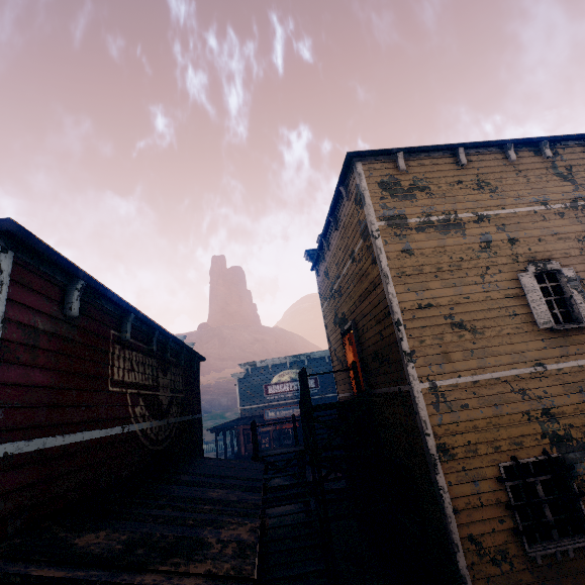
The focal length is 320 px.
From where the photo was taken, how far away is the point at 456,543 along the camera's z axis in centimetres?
615

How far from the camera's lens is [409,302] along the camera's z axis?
25.2 ft

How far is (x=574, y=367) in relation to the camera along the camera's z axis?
7.43 m

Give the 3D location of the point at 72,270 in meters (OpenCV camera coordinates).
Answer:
(-2.86, -0.29, 4.14)

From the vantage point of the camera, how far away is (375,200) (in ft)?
28.0

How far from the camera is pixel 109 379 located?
5337 millimetres

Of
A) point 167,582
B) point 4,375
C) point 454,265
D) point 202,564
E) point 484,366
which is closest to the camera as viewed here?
point 167,582

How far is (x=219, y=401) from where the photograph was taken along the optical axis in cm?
6671

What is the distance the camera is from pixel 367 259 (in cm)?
885

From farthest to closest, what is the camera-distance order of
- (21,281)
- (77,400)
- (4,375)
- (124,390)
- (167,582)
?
1. (124,390)
2. (77,400)
3. (21,281)
4. (4,375)
5. (167,582)

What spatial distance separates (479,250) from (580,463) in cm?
492

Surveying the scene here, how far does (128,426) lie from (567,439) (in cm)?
875

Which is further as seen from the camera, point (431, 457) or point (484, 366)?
point (484, 366)

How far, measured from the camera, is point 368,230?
27.9ft

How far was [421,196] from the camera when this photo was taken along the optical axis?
865cm

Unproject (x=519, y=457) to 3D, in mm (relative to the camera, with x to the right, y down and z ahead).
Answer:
(4614, 3336, 6732)

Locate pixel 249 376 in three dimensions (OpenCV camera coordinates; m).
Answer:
(-4.03, 7.77, 30.11)

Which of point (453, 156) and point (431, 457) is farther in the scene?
point (453, 156)

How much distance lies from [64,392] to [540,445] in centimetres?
868

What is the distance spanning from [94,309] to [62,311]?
2.83ft

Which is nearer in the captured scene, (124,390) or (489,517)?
(124,390)

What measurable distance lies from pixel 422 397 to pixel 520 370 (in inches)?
93.5

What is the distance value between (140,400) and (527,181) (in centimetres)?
1124
